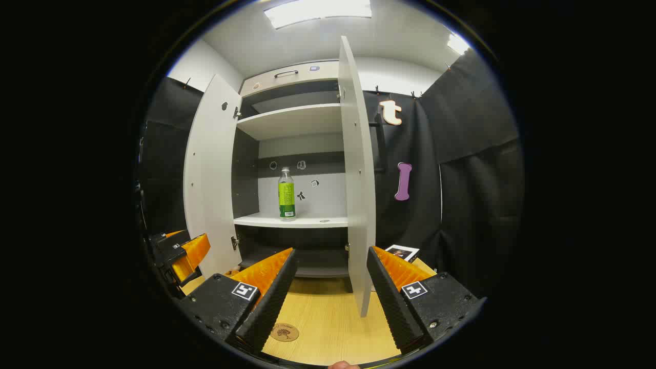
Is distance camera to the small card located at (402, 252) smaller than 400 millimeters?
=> no
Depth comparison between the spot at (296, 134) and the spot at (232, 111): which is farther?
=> the spot at (296, 134)
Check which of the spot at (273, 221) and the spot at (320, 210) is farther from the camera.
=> the spot at (320, 210)
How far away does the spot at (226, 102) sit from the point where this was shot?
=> 383 millimeters
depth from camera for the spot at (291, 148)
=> 750 millimeters
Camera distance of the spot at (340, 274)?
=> 448 millimeters
